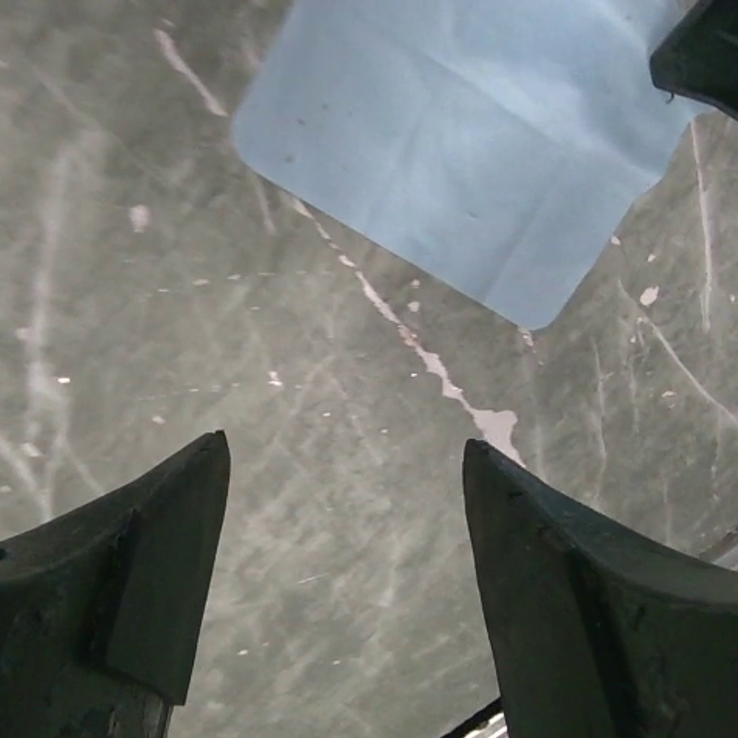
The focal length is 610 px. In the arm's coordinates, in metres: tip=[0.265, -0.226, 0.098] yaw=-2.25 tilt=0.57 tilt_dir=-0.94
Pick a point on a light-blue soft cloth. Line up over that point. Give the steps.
Light-blue soft cloth: pixel (484, 135)
Where the gripper would land: (321, 354)
Error right in the image ≈ 0.059 m
Error up in the image ≈ 0.078 m
Image right, in the arm's axes = (cos(yaw), sin(yaw)) = (cos(-2.25), sin(-2.25)) = (-0.628, -0.778)
Image up, in the arm's axes = (-sin(yaw), cos(yaw)) = (0.778, -0.628)
Move = error right × image right + error up × image up = 0.059 × (-0.628, -0.778) + 0.078 × (0.778, -0.628) = (0.024, -0.095) m
New position = tip + move = (0.265, -0.226) + (0.024, -0.095) = (0.289, -0.321) m
Length of the move = √(0.024² + (-0.095)²) = 0.098 m
Already lined up (within 0.02 m)? 0.098 ≥ 0.02, so no
